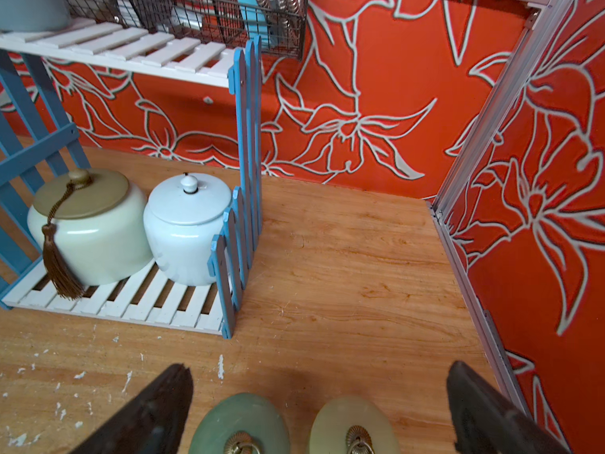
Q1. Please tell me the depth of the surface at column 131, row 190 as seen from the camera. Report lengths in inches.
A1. 14.9 inches

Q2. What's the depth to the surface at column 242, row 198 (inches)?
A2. 13.4 inches

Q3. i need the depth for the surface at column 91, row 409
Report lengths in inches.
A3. 11.9 inches

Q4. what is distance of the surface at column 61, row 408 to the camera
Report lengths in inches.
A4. 11.8 inches

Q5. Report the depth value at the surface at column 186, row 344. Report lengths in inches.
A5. 14.2 inches

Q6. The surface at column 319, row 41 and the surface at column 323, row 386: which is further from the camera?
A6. The surface at column 319, row 41

